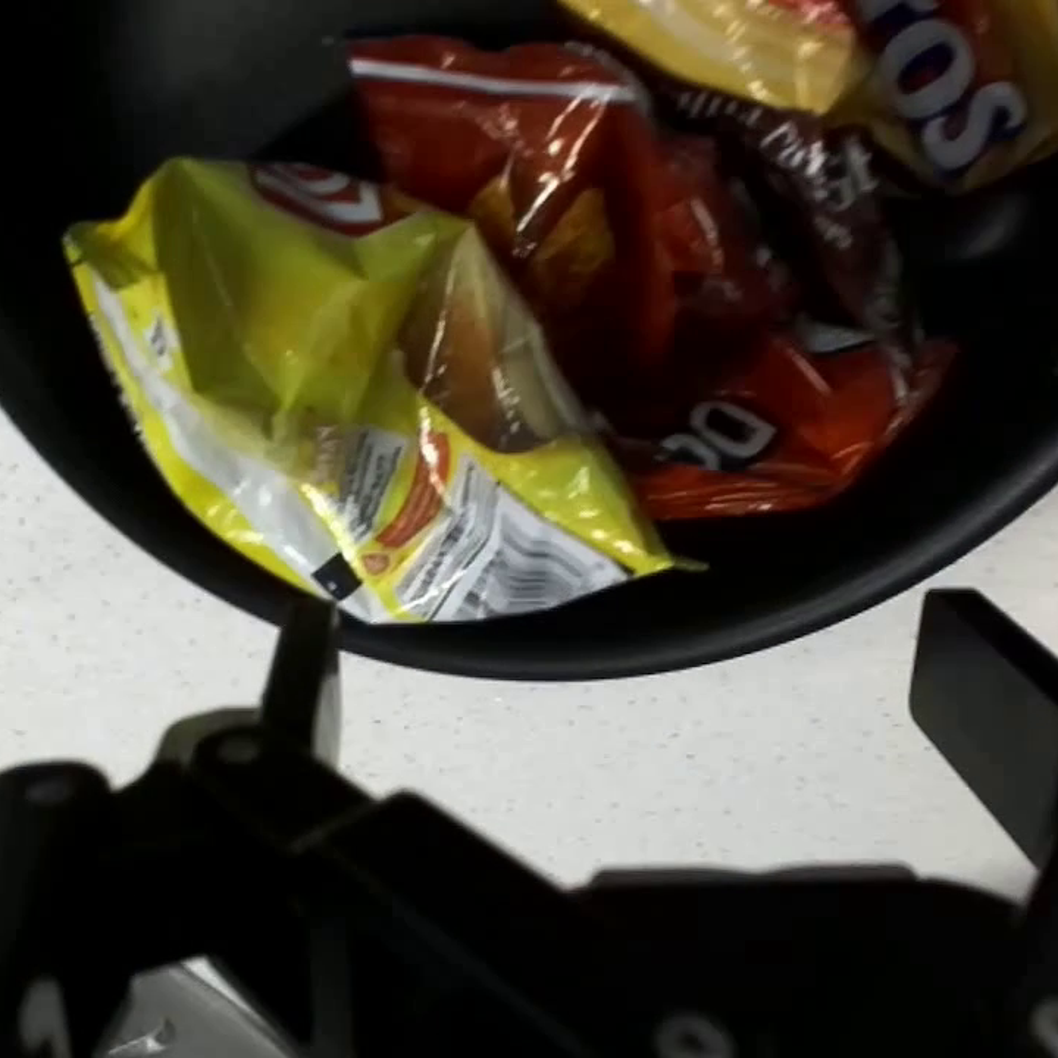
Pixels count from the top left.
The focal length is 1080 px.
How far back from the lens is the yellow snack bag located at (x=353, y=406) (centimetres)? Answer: 21.9 centimeters
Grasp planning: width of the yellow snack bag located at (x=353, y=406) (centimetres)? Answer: 8.2 centimeters
